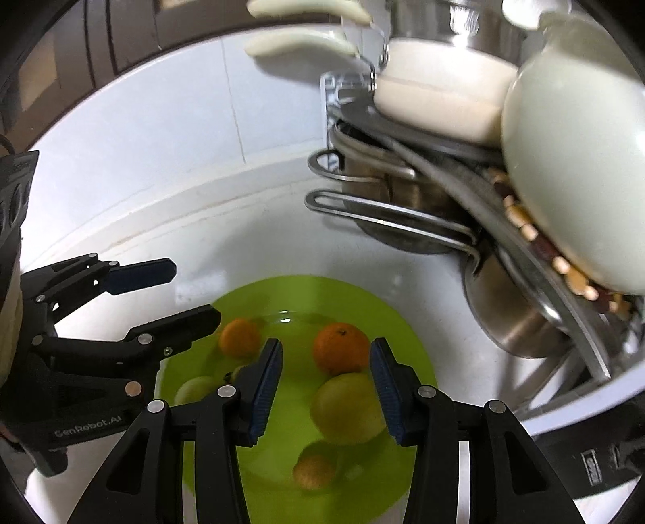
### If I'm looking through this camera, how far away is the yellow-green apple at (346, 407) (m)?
0.131 m

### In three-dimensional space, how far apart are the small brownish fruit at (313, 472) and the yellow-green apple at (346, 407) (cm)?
5.2 cm

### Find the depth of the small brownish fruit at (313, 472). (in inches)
4.8 in

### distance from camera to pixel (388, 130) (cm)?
18.1 cm

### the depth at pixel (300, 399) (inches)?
6.8 in

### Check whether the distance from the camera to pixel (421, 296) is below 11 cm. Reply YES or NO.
NO

